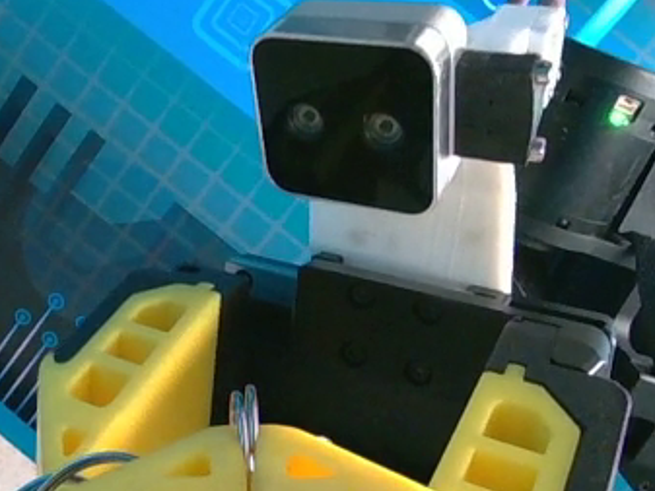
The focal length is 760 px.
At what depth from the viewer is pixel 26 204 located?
0.730 m

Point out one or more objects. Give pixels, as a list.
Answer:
- silvery split ring (243,418)

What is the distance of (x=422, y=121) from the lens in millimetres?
157

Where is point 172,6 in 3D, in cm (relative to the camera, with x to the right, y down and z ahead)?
(-14.1, -21.7, 66.3)

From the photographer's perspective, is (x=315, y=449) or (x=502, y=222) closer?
(x=315, y=449)

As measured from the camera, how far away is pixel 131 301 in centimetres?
17.2

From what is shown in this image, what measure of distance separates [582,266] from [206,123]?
489 millimetres

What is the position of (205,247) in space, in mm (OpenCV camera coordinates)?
(-119, 2, 725)

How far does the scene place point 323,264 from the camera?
0.188 meters

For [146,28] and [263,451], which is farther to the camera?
[146,28]

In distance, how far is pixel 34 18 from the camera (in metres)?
0.677

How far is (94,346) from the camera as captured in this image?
159 millimetres

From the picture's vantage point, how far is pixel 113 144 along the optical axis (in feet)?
2.312

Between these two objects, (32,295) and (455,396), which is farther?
(32,295)

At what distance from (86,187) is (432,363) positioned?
606mm

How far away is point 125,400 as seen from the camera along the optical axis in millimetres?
146

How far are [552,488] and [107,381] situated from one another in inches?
3.36

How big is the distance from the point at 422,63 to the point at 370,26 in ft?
0.050
